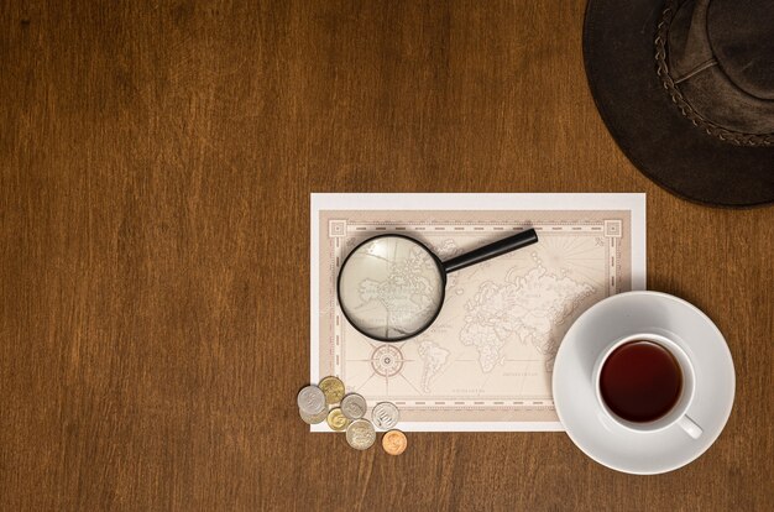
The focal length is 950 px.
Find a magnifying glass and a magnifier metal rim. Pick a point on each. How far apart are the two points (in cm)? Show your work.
Magnifying glass: at (404, 283), depth ≈ 84.7 cm
Magnifier metal rim: at (437, 309), depth ≈ 84.5 cm
Gap in the image plane ≈ 3.7 cm
Depth gap = 84.7 - 84.5 = 0.2 cm
Straight-line distance = √(gap in the image plane² + depth gap²) = √(3.7² + 0.2²) = 3.7 cm
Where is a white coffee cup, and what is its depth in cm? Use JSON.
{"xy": [681, 402], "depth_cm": 80.7}
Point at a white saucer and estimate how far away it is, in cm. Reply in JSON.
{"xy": [590, 409], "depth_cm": 84.3}
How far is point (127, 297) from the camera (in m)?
0.867
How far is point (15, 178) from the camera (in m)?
0.869
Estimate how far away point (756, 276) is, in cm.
85.8
